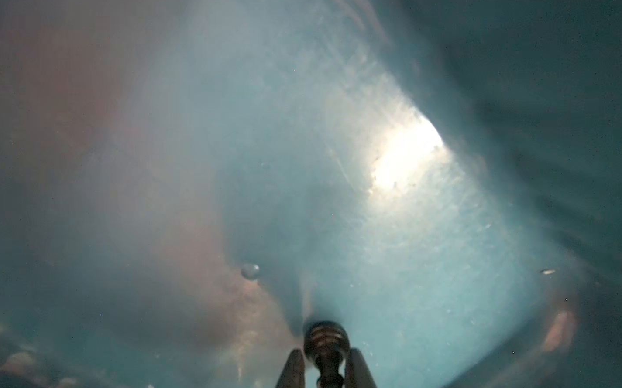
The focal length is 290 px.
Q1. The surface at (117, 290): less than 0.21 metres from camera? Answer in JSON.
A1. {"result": true}

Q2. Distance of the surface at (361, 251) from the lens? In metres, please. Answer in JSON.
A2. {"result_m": 0.086}

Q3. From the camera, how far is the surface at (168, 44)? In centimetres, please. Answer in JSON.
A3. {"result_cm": 6.4}

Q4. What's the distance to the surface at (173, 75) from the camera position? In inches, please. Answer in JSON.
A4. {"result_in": 2.6}

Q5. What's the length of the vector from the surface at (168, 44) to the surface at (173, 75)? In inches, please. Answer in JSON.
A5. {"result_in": 0.2}

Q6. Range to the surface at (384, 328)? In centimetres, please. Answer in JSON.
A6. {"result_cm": 9.8}

